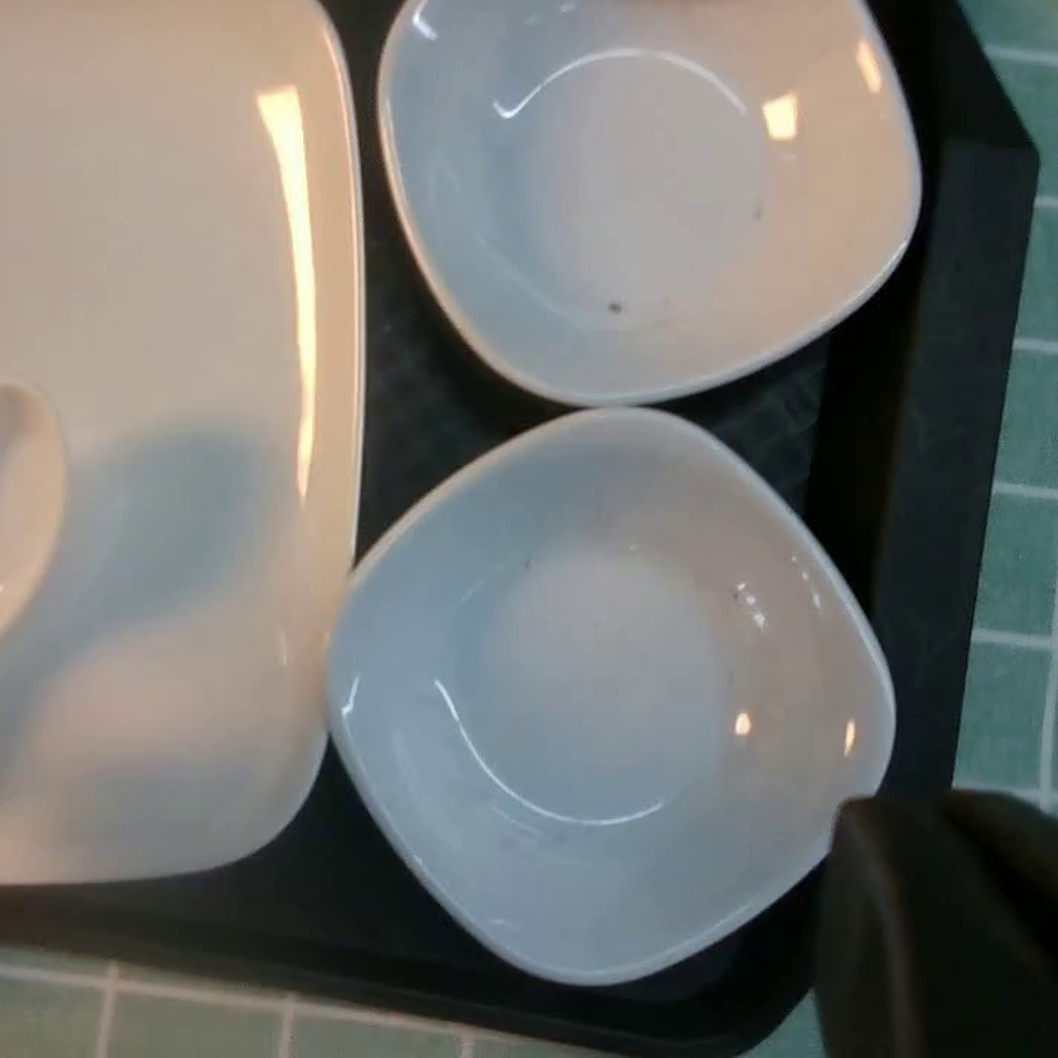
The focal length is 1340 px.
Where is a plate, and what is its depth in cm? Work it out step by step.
Pixel: (651, 156)
Endpoints: (394, 196), (919, 196)
Size in the image = 919 - 394 = 525 px
Physical size: about 13.1 cm
Distance from the camera = focal length * physical size / size in the image = 1340 * 13.1 / 525 = 33.4 cm
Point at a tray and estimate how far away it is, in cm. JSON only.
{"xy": [862, 421], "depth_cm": 34.4}
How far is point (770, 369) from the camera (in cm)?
35.8
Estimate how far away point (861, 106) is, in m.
0.343
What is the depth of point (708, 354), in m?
0.348
